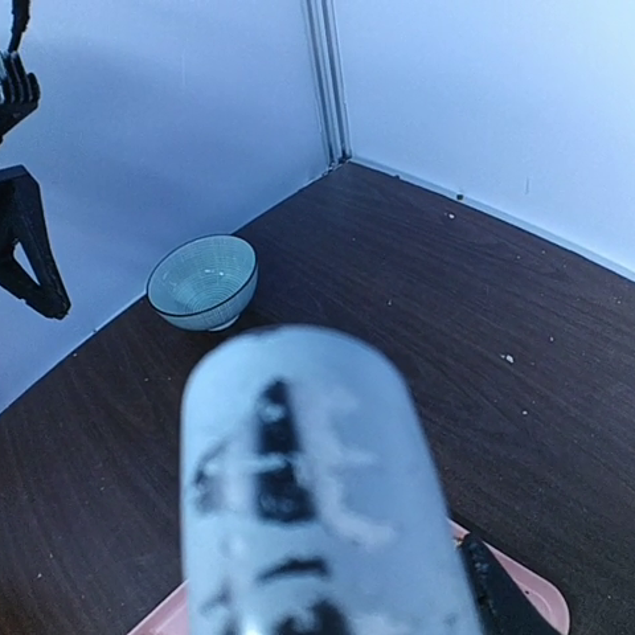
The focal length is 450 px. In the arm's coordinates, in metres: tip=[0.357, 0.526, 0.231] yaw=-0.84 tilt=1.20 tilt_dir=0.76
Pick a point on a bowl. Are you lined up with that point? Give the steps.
Bowl: at (200, 287)
Going straight down, the gripper lands at: (404, 628)
Error right in the image ≈ -0.191 m
Error up in the image ≈ 0.304 m
Image right, in the arm's axes = (cos(yaw), sin(yaw)) = (cos(-0.84), sin(-0.84)) = (0.667, -0.745)
Image up, in the arm's axes = (-sin(yaw), cos(yaw)) = (0.745, 0.667)
Move = error right × image right + error up × image up = -0.191 × (0.667, -0.745) + 0.304 × (0.745, 0.667) = (0.099, 0.345) m
Target = tip + move = (0.357, 0.526) + (0.099, 0.345) = (0.456, 0.871) m
Length of the move = √(0.099² + 0.345²) = 0.359 m
Lined up (within 0.02 m)? 0.359 ≥ 0.02, so no
